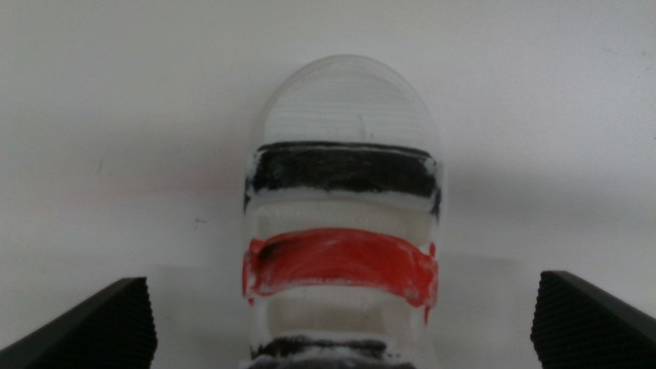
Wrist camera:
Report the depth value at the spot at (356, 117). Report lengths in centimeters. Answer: The spot at (356, 117) sits 11.3 cm from the camera.
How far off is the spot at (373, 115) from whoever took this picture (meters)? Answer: Looking through the camera, the spot at (373, 115) is about 0.114 m away.
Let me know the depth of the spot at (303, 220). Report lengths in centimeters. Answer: The spot at (303, 220) has a depth from the camera of 10.6 cm.
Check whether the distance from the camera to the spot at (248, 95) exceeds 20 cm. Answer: no
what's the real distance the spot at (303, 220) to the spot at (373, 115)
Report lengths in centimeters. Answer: The real-world distance between the spot at (303, 220) and the spot at (373, 115) is approximately 3.1 cm.
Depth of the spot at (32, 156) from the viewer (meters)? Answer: The camera sees the spot at (32, 156) at a depth of 0.148 m.
